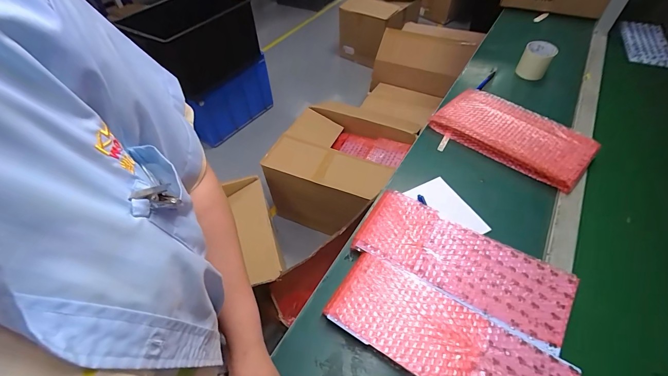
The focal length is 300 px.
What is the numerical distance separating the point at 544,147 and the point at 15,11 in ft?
2.529

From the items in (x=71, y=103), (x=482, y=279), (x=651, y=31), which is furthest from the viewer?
(x=651, y=31)

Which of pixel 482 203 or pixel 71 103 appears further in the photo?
pixel 482 203

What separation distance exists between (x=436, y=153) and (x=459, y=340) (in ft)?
1.315

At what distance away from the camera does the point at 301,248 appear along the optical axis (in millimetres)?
1436

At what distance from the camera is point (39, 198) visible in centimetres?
14.6

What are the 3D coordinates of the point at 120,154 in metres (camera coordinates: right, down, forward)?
(-0.136, -0.021, 0.194)

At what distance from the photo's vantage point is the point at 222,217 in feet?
1.223

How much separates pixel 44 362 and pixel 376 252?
421mm

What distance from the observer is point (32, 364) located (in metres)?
0.135

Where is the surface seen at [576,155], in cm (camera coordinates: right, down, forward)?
(49.4, -6.7, 61.8)

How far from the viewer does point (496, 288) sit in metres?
0.454

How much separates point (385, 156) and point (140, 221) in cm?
114.4

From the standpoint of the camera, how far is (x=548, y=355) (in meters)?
0.401

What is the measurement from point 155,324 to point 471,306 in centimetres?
41.4

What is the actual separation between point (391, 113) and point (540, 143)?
875 millimetres

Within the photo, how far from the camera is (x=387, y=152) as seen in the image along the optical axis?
1.277 meters

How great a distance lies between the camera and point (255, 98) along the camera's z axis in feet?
6.021

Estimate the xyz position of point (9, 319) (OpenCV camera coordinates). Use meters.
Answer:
(-0.127, 0.051, 0.119)

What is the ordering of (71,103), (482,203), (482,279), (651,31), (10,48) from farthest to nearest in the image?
(651,31)
(482,203)
(482,279)
(71,103)
(10,48)

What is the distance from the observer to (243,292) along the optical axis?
14.89 inches

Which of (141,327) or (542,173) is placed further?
(542,173)

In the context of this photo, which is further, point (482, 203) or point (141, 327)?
point (482, 203)
